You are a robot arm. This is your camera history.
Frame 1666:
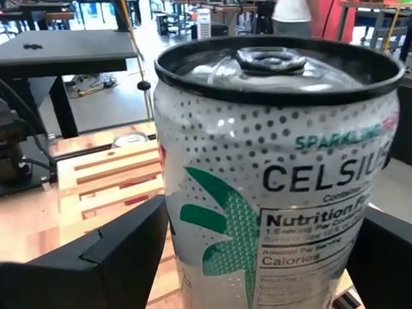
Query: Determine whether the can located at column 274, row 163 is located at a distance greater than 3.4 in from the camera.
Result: Nope
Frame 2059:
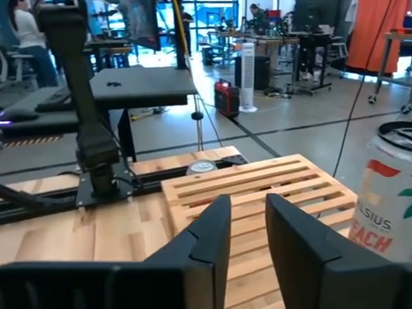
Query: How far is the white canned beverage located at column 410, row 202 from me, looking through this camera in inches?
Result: Close to 6.8 in.
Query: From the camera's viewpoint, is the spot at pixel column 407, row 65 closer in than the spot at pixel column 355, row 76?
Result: Yep
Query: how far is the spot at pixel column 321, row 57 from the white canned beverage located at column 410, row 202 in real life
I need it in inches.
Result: Looks like 228.2 in.
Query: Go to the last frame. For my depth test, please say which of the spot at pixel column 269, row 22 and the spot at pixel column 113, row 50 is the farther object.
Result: The spot at pixel column 269, row 22 is more distant.
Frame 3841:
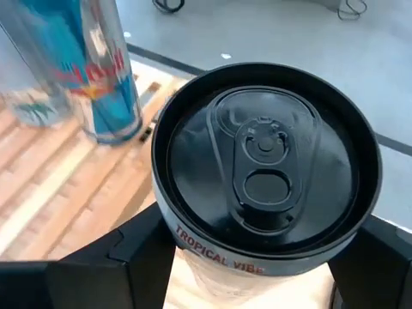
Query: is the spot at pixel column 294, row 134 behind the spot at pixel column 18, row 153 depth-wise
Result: Nope
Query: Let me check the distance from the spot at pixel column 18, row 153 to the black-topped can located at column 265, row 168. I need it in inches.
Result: I get 10.2 in.
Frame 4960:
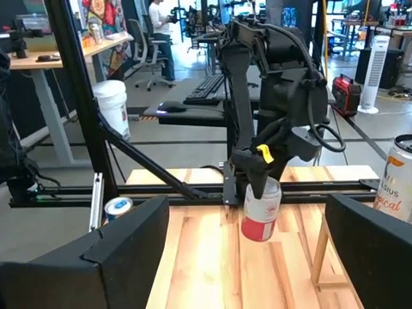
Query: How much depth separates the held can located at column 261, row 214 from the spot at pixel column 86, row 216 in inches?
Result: By about 61.1 in.
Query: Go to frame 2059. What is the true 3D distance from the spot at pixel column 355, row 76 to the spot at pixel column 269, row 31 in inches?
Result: I'd say 84.1 in.
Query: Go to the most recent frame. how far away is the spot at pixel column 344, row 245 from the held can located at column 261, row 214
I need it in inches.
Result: I'd say 17.0 in.
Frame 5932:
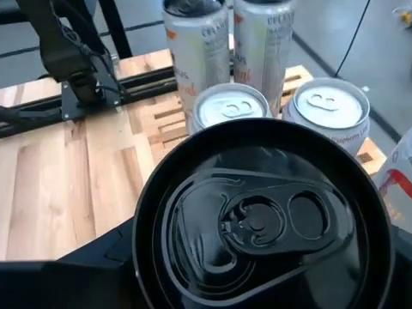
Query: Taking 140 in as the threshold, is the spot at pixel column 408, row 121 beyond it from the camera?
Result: Nope
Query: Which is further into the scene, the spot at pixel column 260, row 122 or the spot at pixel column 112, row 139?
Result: My answer is the spot at pixel column 112, row 139.
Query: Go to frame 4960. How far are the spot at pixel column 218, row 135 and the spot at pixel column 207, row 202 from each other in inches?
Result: roughly 97.9 in
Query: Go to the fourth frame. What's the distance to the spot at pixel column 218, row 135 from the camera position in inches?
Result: Around 126.0 in.
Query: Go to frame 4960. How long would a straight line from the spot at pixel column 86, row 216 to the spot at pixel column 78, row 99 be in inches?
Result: Somewhere around 65.9 in.
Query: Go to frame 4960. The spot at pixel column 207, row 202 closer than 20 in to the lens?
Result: Nope
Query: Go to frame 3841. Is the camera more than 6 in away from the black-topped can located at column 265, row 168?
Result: Nope
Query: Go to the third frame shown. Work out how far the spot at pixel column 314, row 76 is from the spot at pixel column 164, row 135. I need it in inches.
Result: Just about 1.9 in.
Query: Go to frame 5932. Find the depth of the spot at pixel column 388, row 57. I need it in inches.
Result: 81.3 in.
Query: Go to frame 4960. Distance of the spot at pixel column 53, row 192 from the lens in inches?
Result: Roughly 31.6 in.
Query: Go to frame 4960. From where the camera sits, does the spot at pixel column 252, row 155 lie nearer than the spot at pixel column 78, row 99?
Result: Yep
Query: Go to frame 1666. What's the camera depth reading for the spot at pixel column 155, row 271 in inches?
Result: It's 3.6 in away.
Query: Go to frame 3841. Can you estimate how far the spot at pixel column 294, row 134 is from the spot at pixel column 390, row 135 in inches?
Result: roughly 71.4 in
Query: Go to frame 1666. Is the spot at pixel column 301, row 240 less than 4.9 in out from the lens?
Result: Yep
